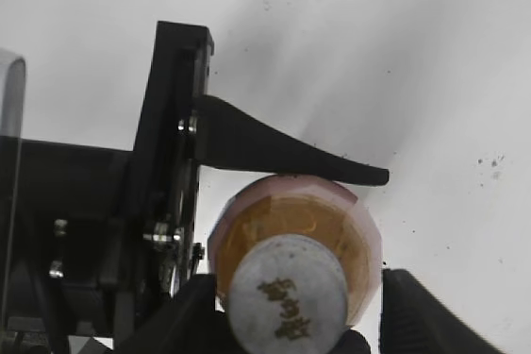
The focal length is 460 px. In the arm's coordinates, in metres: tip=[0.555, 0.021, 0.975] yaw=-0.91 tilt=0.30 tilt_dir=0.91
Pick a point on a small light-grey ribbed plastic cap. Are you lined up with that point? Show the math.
Small light-grey ribbed plastic cap: pixel (288, 298)
Spot straight below the gripper: (299, 306)
Gap right in the image: about -0.002 m
Gap up in the image: about 0.008 m
Image right, in the arm's axes = (cos(yaw), sin(yaw)) = (cos(-0.91), sin(-0.91)) = (0.614, -0.790)
Image up, in the arm's axes = (-sin(yaw), cos(yaw)) = (0.790, 0.614)
Move = gap right * image right + gap up * image up = -0.002 * (0.614, -0.790) + 0.008 * (0.790, 0.614) = (0.005, 0.006) m
Target = tip + move = (0.555, 0.021) + (0.005, 0.006) = (0.560, 0.027) m
Distance to move = sqrt(0.005^2 + 0.006^2) = 0.008 m
Lined up (within 0.02 m)? 0.008 < 0.02, so yes
